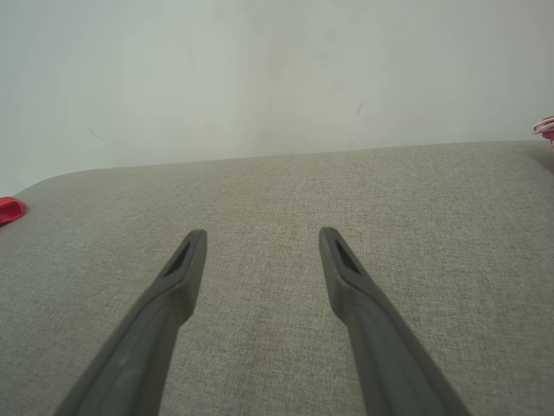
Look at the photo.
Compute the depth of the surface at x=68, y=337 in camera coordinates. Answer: The surface at x=68, y=337 sits about 16.9cm away.
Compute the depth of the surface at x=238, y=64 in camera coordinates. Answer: The surface at x=238, y=64 sits about 43.0cm away.
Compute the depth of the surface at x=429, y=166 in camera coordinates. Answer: The surface at x=429, y=166 sits about 24.9cm away.
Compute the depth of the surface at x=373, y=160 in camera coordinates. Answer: The surface at x=373, y=160 sits about 28.3cm away.
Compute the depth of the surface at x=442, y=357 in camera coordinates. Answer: The surface at x=442, y=357 sits about 12.1cm away.
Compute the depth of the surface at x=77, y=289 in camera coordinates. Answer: The surface at x=77, y=289 sits about 19.9cm away.
